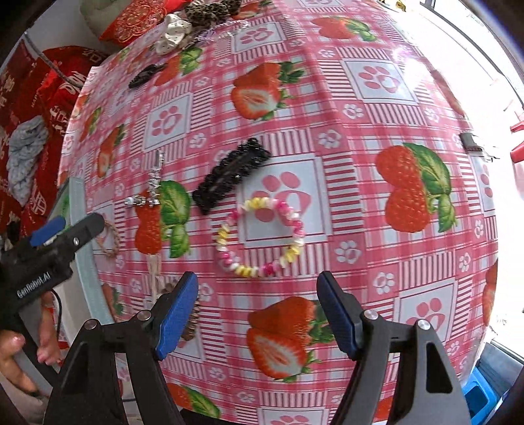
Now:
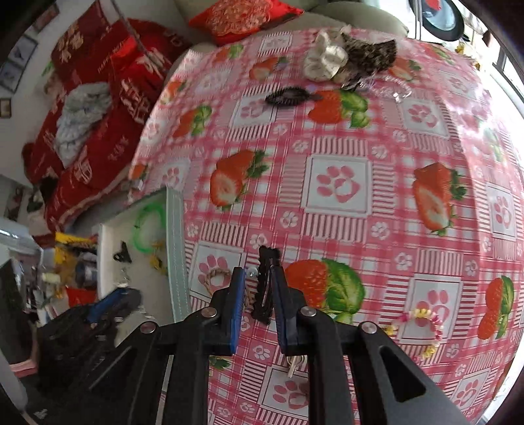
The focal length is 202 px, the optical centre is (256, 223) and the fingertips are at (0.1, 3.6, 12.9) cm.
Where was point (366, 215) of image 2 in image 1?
[185, 134]
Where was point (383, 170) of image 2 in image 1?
[203, 93]
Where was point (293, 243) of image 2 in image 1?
[138, 180]
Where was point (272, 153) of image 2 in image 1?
[129, 122]
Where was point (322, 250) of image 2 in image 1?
[155, 177]
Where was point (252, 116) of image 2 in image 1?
[121, 101]
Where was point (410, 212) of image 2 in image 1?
[227, 113]
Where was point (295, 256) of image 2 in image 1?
[139, 190]
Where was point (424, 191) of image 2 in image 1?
[245, 91]
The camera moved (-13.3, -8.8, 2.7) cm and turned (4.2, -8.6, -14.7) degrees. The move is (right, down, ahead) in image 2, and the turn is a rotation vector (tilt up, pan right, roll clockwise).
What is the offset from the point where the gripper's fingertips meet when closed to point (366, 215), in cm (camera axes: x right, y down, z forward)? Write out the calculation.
Same point in image 1: (185, 134)
Lens distortion: too large to triangulate
Estimated depth: about 18.3 cm
Right of the camera: about 11.1 cm
Down from the camera: about -0.8 cm
From the fingertips = (right, down, depth) - fingertips = (11.1, -0.8, 18.3) - (0.1, 3.6, 12.9) = (11.0, -4.4, 5.4) cm
Between the fingers? no
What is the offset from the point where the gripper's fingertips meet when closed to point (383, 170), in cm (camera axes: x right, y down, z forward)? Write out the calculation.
Same point in image 1: (203, 93)
Lens distortion: too large to triangulate
Estimated depth: about 18.5 cm
Right of the camera: about 14.0 cm
Down from the camera: about -5.8 cm
From the fingertips = (right, down, depth) - fingertips = (14.0, -5.8, 18.5) - (0.1, 3.6, 12.9) = (13.9, -9.4, 5.6) cm
Between the fingers? no
